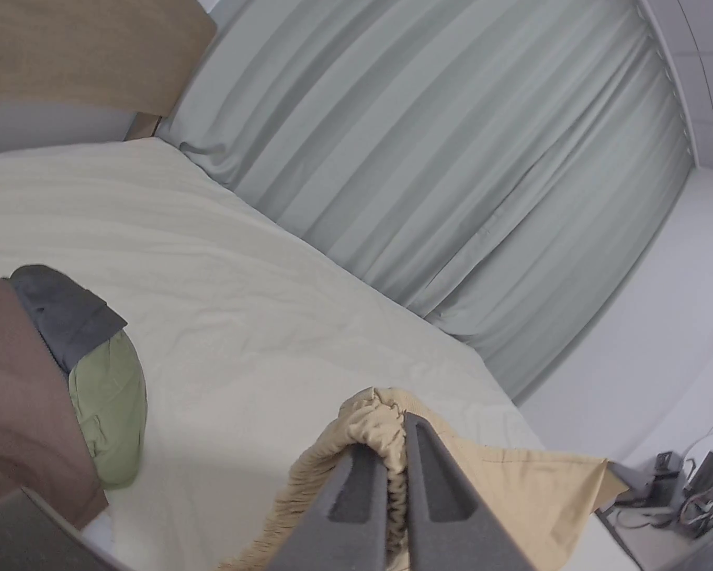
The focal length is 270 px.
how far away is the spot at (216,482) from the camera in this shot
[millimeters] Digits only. 239
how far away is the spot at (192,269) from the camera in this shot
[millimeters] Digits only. 497
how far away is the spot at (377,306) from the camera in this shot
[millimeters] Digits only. 1089
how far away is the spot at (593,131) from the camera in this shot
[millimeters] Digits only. 978
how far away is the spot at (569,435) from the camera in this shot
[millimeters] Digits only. 1399
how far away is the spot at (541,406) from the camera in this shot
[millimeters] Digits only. 1653
